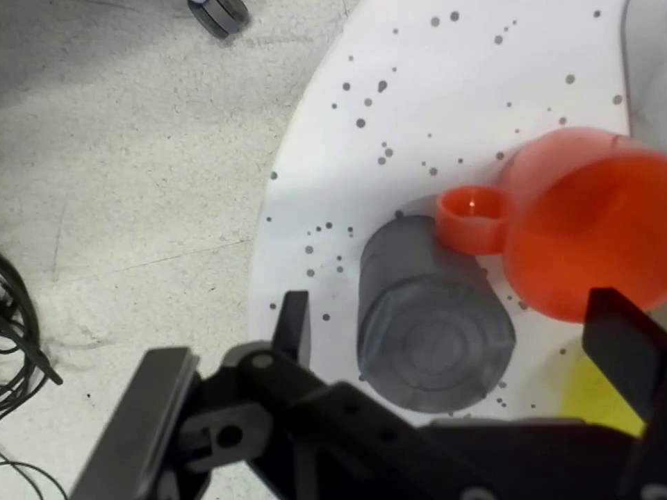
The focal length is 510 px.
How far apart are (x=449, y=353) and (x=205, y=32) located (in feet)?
2.278

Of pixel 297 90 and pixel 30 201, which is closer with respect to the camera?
pixel 297 90

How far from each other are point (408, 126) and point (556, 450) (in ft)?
0.394

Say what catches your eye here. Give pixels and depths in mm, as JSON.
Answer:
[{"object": "bench", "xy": [434, 91], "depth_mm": 173}]

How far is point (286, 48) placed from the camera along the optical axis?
27.65 inches

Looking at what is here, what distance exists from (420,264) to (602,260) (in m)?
0.064

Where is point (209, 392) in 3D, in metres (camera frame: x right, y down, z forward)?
(-0.027, 0.031, 0.112)

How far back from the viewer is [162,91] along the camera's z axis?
744 mm

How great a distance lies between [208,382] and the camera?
0.115m

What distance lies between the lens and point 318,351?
21.0cm

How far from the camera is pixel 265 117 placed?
0.736 meters

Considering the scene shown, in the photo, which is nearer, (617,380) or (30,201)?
(617,380)

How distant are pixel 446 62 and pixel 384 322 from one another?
0.305ft

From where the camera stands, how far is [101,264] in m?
0.844

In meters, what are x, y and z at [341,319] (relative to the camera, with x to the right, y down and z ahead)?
(0.003, 0.028, 0.205)

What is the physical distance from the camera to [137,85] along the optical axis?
74.6 cm

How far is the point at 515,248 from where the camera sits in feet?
0.481

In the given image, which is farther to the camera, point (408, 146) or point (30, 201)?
point (30, 201)
